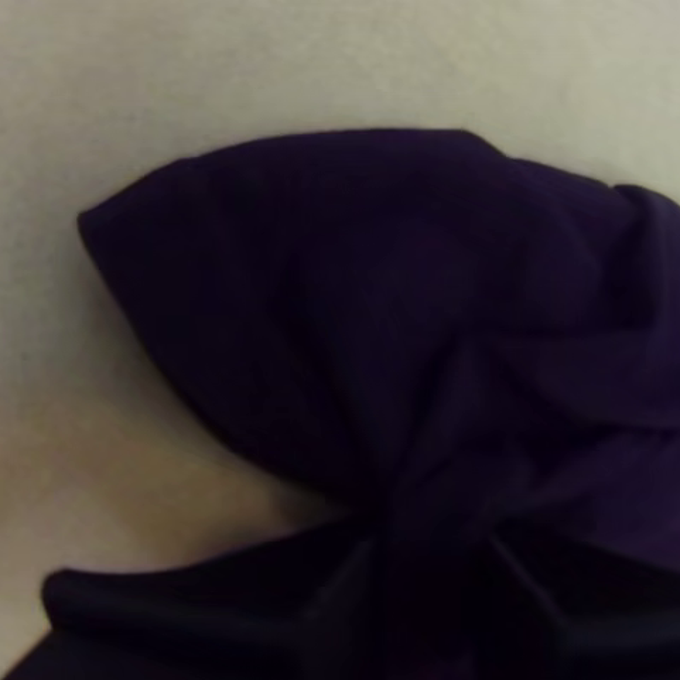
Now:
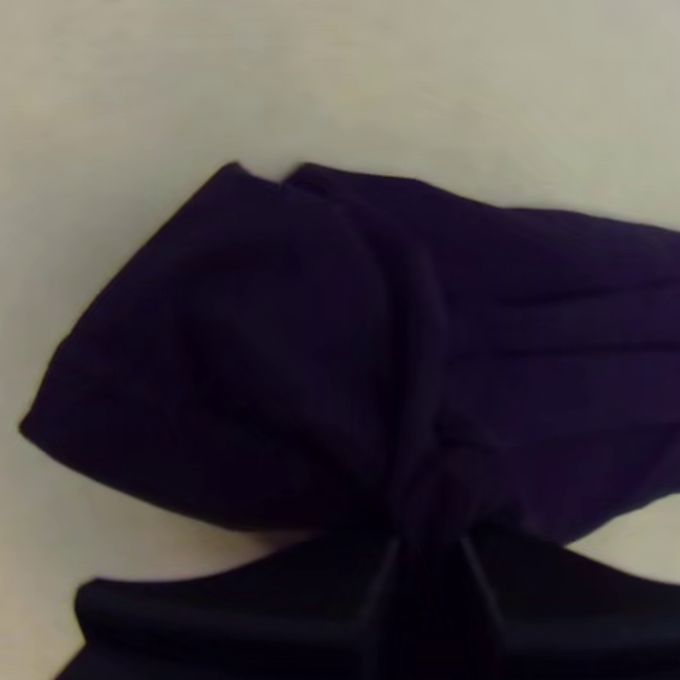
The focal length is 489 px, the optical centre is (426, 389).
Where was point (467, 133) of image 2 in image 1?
[557, 123]
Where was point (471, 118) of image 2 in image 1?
[563, 99]
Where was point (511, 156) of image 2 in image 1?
[611, 165]
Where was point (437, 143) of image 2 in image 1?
[517, 135]
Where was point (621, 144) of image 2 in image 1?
out of view
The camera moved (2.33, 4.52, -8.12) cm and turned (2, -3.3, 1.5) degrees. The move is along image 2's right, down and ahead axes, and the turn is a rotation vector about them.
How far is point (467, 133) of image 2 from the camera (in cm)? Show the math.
In image 1: (557, 123)
Lens distortion: too large to triangulate
Depth ~ 20.0 cm
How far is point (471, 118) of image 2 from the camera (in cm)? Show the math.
In image 1: (563, 99)
Lens distortion: too large to triangulate
Depth ~ 20.0 cm
